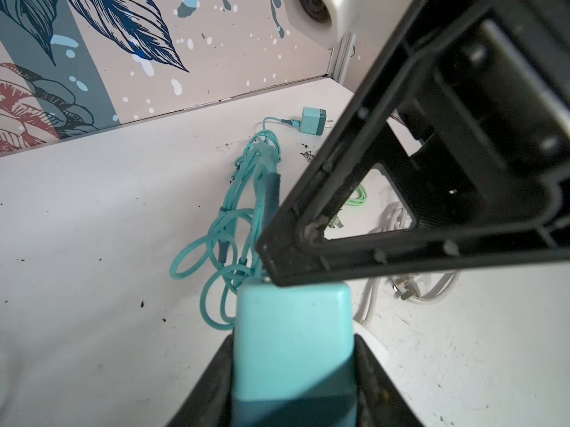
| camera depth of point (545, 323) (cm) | 29.4 |
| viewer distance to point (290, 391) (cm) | 7.5 |
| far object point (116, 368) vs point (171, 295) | point (171, 295) |
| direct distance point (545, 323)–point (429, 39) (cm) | 41.9 |
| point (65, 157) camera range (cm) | 34.6 |
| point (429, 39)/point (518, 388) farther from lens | point (518, 388) |
